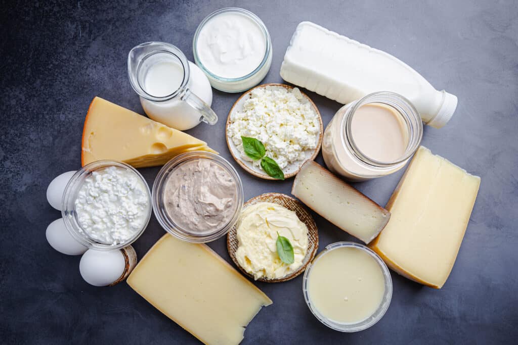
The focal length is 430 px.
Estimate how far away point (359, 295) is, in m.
0.53
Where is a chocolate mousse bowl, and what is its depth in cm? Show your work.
Pixel: (198, 196)
Opposite edges: (169, 232), (225, 160)
Span in pixels = √((225 − 169)² + (232 − 160)²) = 91 px
Real span ≈ 10.7 cm
Distance = focal length × real span / span in pixels = 430 × 10.7 / 91 = 50.6 cm
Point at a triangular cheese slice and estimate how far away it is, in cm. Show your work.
Pixel: (131, 137)
Opposite edges: (83, 129), (216, 152)
Span in pixels = √((216 − 83)² + (152 − 129)²) = 135 px
Real span ≈ 16.8 cm
Distance = focal length × real span / span in pixels = 430 × 16.8 / 135 = 53.5 cm
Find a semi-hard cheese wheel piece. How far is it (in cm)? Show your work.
Pixel: (428, 218)
Opposite edges: (410, 279), (444, 159)
Span in pixels = √((444 − 410)² + (279 − 159)²) = 125 px
Real span ≈ 15.6 cm
Distance = focal length × real span / span in pixels = 430 × 15.6 / 125 = 53.7 cm
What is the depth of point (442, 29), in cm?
57.8
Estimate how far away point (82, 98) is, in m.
0.58
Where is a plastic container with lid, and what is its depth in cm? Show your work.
Pixel: (358, 72)
Opposite edges: (288, 48), (456, 107)
Span in pixels = √((456 − 288)² + (107 − 48)²) = 178 px
Real span ≈ 21.7 cm
Distance = focal length × real span / span in pixels = 430 × 21.7 / 178 = 52.4 cm
